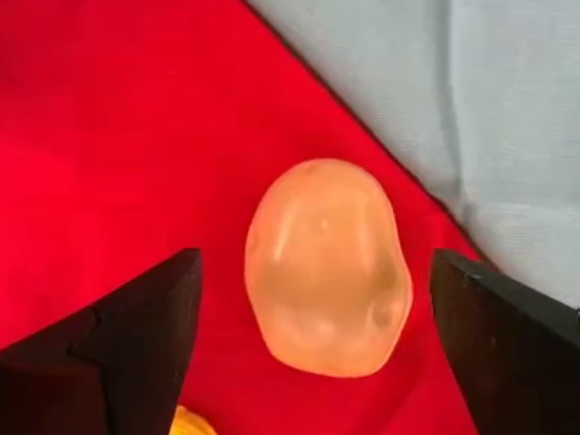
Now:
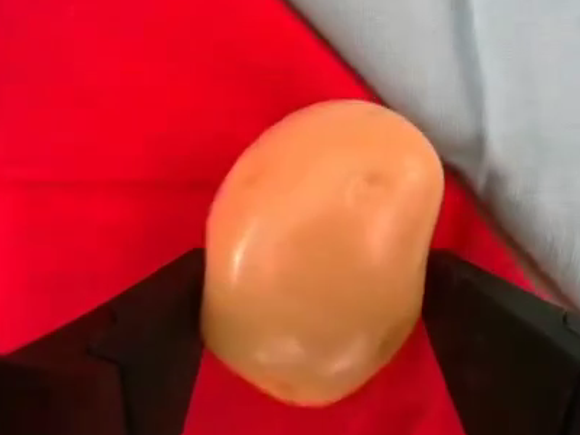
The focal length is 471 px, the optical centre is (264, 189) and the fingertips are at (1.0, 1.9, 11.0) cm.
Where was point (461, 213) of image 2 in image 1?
[448, 232]
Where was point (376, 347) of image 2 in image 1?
[383, 327]
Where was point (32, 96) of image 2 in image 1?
[129, 142]
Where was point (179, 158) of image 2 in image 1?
[231, 188]
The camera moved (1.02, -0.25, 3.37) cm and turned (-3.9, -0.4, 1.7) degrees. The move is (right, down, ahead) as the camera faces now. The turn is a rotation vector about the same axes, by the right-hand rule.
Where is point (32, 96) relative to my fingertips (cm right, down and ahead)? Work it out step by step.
Match in image 1: (129, 142)
Lens distortion: small
Corrected for the turn = (129, 142) rotated by (3.9, 0.4, -1.7) degrees = (130, 114)
Shift in x = 130 - 32 = 98 px
Pixels from centre = 130 - 264 = -134 px
Depth = (focal length · move right - pixels from centre · move ahead) / shift = (471 · 1.02 - (-134) · 3.37) / 98 = (480.42 - (-451.58)) / 98 = 932 / 98 = 9.5 cm
Right of the camera = (x - centre x) · depth / focal length = (32 - 264) · 9.5 / 471 = -4.7 cm
Down from the camera = (y - centre y) · depth / focal length = (96 - 189) · 9.5 / 471 = -1.9 cm
From the fingertips = (right, down, depth) - fingertips = (-4.7, -1.9, 9.5) - (1.0, 1.9, 11.0) = (-5.7, -3.8, -1.5) cm
If I closed now, would that point be between the fingertips? no
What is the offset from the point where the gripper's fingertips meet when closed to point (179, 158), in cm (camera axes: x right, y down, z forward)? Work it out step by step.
Match in image 1: (231, 188)
Lens distortion: small
Corrected for the turn = (231, 188) rotated by (3.9, 0.4, -1.7) degrees = (234, 157)
Shift in x = 234 - 179 = 55 px
Pixels from centre = 234 - 264 = -30 px
Depth = (focal length · move right - pixels from centre · move ahead) / shift = (471 · 1.02 - (-30) · 3.37) / 55 = (480.42 - (-101.1)) / 55 = 581.52 / 55 = 10.6 cm
Right of the camera = (x - centre x) · depth / focal length = (179 - 264) · 10.6 / 471 = -1.9 cm
Down from the camera = (y - centre y) · depth / focal length = (158 - 189) · 10.6 / 471 = -0.7 cm
From the fingertips = (right, down, depth) - fingertips = (-1.9, -0.7, 10.6) - (1.0, 1.9, 11.0) = (-2.9, -2.6, -0.4) cm
If I closed now, would that point be between the fingertips? no
